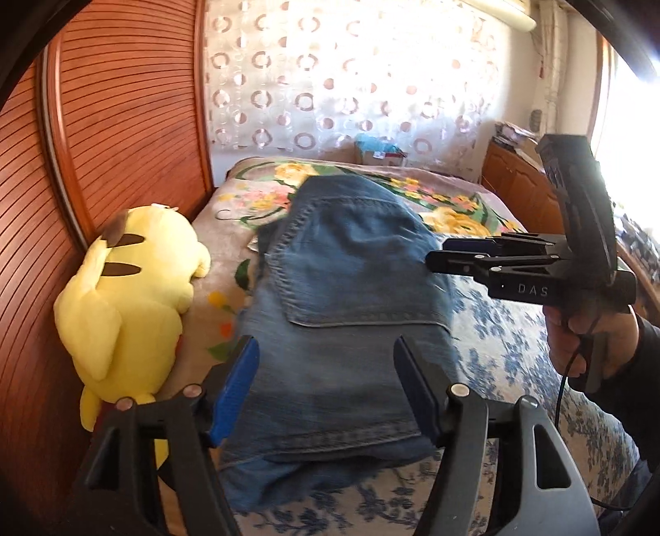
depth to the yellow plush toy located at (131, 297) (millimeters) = 324
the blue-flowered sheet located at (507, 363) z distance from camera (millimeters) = 195
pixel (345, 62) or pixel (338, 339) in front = pixel (338, 339)
